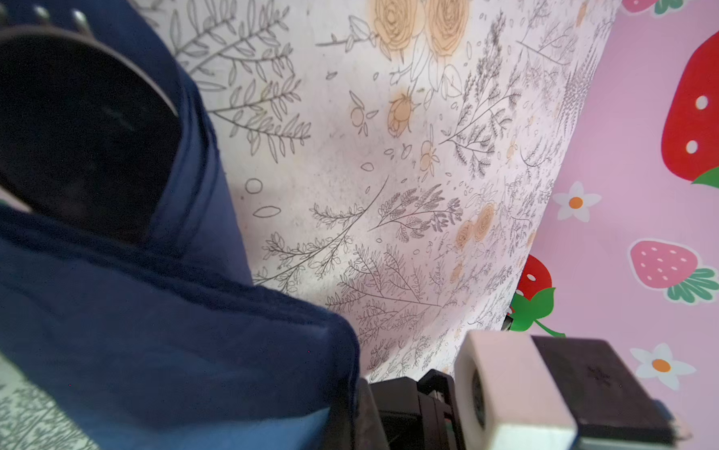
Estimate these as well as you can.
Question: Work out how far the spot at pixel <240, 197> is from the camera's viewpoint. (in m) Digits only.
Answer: 0.098

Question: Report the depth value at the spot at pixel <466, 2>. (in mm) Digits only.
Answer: 153

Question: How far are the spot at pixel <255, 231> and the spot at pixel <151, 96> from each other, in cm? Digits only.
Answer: 5.1

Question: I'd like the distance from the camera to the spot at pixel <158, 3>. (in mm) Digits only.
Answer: 70

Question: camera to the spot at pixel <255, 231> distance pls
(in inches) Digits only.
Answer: 4.2

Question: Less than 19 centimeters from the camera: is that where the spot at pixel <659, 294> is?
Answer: No

